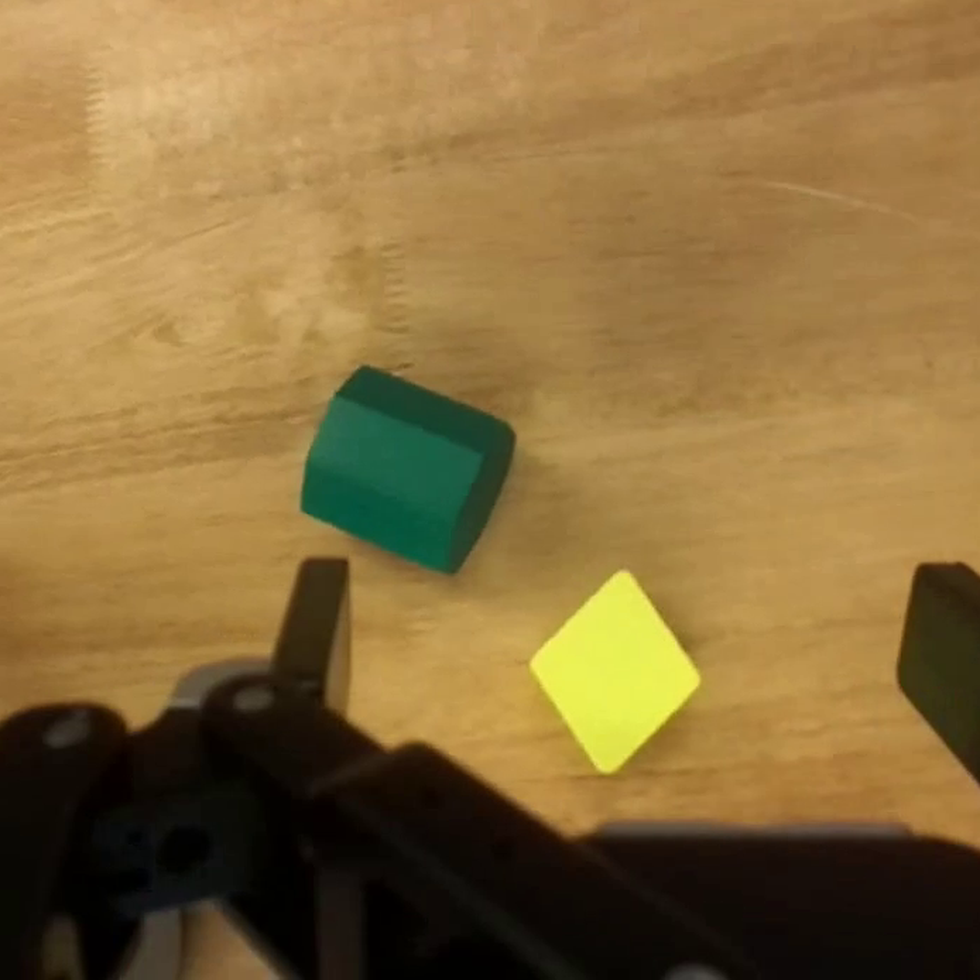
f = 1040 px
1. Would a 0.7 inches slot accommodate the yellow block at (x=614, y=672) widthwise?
Nope
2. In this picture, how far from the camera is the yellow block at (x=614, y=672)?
8.4 inches
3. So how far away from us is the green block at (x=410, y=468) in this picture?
8.8 inches
